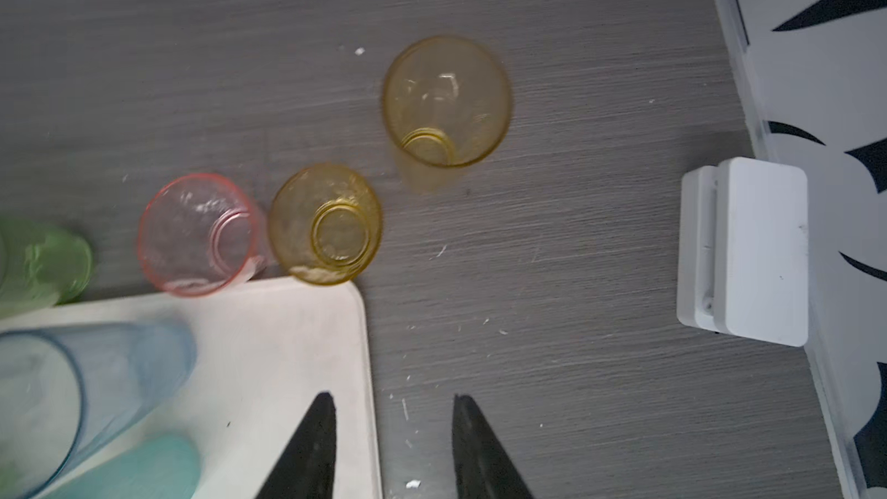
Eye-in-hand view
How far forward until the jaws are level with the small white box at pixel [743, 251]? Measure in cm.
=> 20.1 centimetres ahead.
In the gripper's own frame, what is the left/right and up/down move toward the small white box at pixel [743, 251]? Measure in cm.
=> It's 28.4 centimetres to the right and 8.7 centimetres down.
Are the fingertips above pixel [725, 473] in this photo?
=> Yes.
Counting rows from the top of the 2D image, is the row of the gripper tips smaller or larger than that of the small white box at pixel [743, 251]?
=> The row number is larger for the gripper tips.
